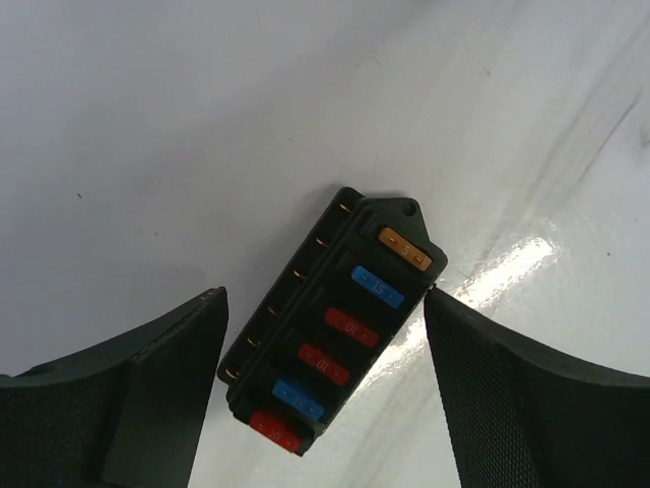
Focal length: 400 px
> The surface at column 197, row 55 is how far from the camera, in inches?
5.8 inches.
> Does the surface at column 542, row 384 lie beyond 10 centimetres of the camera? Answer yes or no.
No.
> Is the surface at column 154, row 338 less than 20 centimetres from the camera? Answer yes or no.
Yes.
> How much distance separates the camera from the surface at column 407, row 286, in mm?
131 millimetres.
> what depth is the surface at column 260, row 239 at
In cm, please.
15.9 centimetres.
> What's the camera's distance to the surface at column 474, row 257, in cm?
16.6 centimetres.
